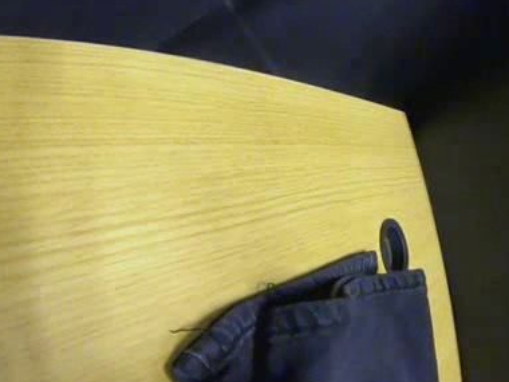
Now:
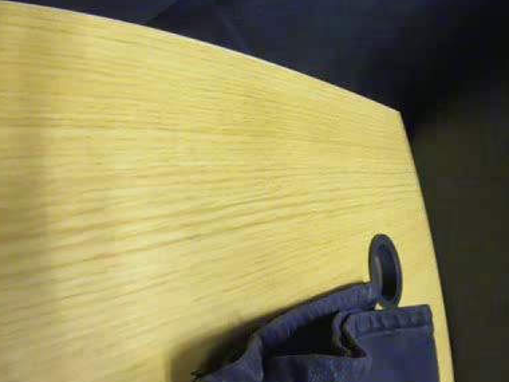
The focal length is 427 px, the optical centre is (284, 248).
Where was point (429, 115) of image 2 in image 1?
[432, 115]
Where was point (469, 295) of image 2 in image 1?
[469, 273]
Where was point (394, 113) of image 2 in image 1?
[400, 114]
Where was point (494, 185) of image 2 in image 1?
[487, 177]
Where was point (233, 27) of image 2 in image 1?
[253, 37]
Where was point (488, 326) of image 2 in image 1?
[485, 300]
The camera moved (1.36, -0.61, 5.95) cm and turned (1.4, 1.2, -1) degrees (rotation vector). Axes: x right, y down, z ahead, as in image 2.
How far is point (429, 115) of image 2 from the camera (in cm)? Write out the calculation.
Same point in image 1: (432, 115)
Lens distortion: too large to triangulate
Depth by eye ≈ 37.8 cm
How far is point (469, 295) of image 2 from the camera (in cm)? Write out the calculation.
Same point in image 1: (469, 273)
Lens distortion: too large to triangulate
Depth by eye ≈ 38.7 cm
